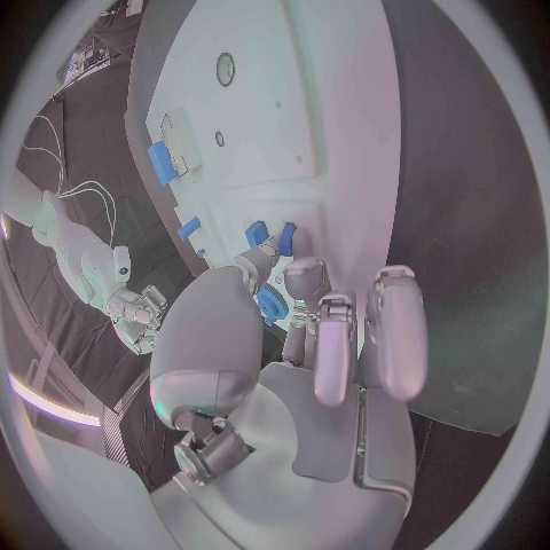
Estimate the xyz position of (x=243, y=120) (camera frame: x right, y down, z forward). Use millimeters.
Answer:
(-25, -92, 92)

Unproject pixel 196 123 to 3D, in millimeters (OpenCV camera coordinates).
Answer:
(-86, -132, 123)

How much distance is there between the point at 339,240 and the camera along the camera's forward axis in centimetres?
11.1

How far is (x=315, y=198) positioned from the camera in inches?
4.10

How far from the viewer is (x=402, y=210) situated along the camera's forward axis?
0.073m

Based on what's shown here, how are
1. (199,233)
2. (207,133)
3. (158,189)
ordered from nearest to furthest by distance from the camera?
(207,133), (199,233), (158,189)

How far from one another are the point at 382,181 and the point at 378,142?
0.018 m

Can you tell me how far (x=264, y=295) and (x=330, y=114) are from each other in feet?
0.628

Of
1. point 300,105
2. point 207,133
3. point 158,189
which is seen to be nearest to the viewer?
point 300,105

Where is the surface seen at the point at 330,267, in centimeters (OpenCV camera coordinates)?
(4.7, -0.7, 13.3)

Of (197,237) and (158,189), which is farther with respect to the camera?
(158,189)

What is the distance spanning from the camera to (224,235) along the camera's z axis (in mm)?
224

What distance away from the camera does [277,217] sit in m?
0.129

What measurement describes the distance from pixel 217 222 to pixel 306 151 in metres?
0.172

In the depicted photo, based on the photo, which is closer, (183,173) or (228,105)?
(228,105)

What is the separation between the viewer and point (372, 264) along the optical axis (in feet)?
0.338

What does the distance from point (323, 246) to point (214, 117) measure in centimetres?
13.3

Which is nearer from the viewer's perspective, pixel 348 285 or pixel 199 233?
pixel 348 285

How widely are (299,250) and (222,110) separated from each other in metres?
0.113

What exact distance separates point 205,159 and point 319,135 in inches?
5.32

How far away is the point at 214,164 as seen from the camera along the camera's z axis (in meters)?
0.142

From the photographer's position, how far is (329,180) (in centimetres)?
9.0

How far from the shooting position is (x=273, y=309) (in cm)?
22.6
